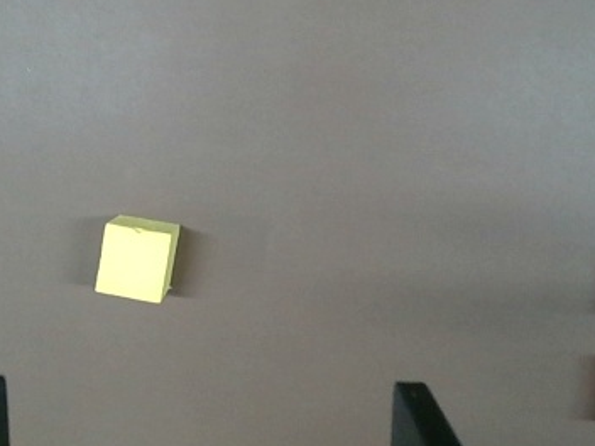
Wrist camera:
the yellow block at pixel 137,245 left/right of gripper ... Left.
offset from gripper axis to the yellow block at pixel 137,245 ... 82 mm left and 41 mm down.
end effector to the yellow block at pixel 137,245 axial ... 409 mm.
